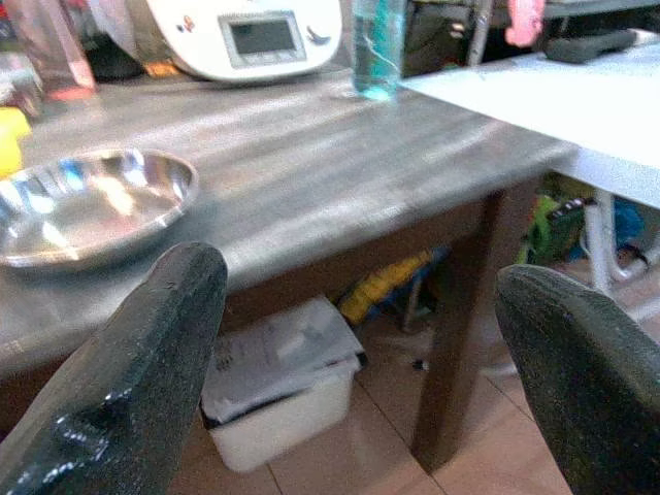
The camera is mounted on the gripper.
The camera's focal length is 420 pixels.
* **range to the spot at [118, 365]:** 6.0 cm
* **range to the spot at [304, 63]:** 67.1 cm
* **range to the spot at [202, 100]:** 64.7 cm
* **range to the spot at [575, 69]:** 85.0 cm
